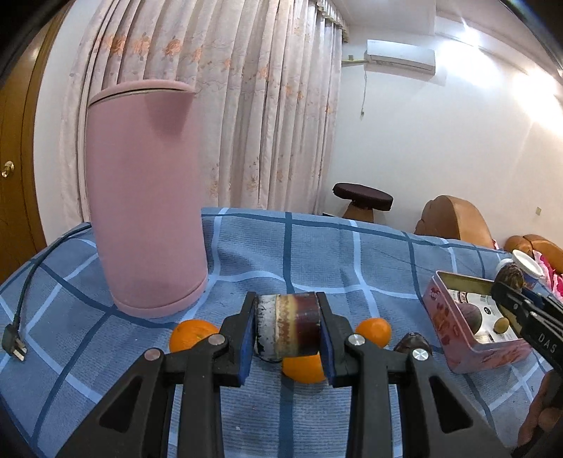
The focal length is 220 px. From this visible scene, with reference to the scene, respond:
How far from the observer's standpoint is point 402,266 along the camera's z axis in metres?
0.304

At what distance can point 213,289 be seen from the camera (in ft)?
0.818

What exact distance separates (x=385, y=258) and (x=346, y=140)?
8.010 ft

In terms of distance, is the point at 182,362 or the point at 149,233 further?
the point at 149,233

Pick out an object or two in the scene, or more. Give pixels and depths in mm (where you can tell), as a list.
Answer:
- dark fruit [411, 344]: 159 mm
- small yellow-green fruit [501, 323]
- table [316, 254]: 303 mm
- tall pink kettle [144, 197]: 150 mm

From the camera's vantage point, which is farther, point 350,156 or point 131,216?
point 350,156

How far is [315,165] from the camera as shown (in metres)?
2.148

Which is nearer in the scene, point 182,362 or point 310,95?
point 182,362

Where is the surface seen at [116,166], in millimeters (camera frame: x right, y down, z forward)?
(-133, -61, 127)

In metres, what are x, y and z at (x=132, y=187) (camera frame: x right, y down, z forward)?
(-0.123, -0.044, 0.141)

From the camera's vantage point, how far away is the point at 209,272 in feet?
0.923

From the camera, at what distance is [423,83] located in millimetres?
1529

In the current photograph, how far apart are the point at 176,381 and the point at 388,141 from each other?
2.648 meters

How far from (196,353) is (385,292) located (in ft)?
0.875

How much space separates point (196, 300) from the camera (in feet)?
0.741

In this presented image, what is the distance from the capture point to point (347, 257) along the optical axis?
0.305 meters

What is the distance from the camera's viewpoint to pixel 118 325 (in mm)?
166

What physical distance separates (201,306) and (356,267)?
0.214 m
